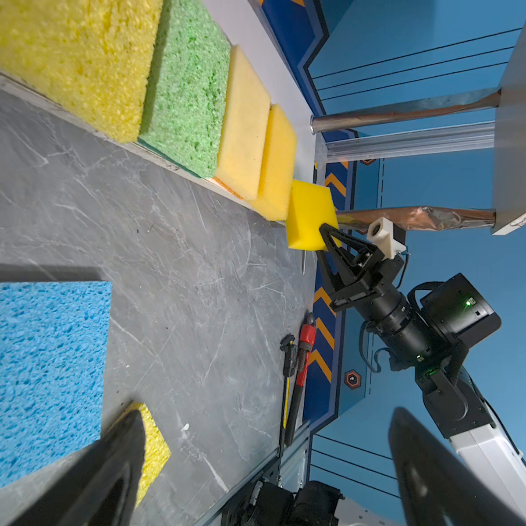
If the picture were rotated 90 degrees to the left, would the green sponge seen at column 189, row 70 sit above or below the small yellow sponge seen at column 312, row 205? below
If motion from the green sponge seen at column 189, row 70's position to the blue sponge seen at column 46, row 322's position continued one more equal step, would it end up to the left or right of the blue sponge seen at column 46, row 322? left
Suppose a toss meant for the blue sponge seen at column 46, row 322 hit the small yellow sponge seen at column 312, row 205 instead. Did it go wide to the left or right of the target, as seen by the camera? right
